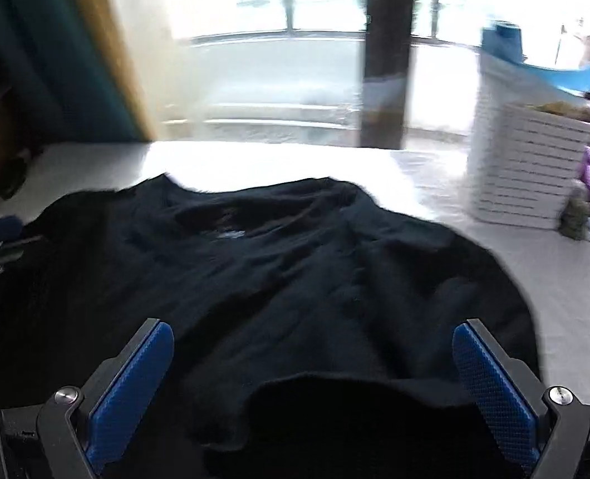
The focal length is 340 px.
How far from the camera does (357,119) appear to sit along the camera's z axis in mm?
438

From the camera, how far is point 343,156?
0.358 metres

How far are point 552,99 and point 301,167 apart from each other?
0.246 m

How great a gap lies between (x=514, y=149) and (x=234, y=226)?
9.39 inches

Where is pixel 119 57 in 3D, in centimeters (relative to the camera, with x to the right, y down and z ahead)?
(-20.2, -20.3, 31.3)

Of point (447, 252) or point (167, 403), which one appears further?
point (447, 252)

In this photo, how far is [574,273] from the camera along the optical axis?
8.72 inches

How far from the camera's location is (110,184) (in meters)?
0.351

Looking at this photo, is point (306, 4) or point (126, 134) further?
point (126, 134)

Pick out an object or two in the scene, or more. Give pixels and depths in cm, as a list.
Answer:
- shirt (289,246): 26.1 cm
- sleeve (344,429): 16.2 cm

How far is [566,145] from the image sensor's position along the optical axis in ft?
0.645

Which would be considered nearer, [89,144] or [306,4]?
[306,4]

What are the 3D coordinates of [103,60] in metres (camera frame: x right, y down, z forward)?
(-0.221, -0.199, 0.307)

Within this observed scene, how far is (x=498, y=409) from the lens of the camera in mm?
71

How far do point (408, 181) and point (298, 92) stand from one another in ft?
0.675

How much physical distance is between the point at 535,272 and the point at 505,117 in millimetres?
128

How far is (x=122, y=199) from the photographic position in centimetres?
31.7

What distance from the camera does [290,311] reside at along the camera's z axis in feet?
0.728
